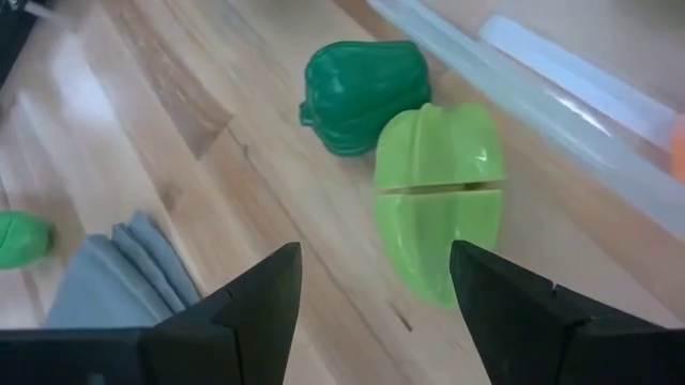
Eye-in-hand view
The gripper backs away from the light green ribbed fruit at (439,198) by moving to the left.
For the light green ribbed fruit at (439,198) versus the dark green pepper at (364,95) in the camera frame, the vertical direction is down.
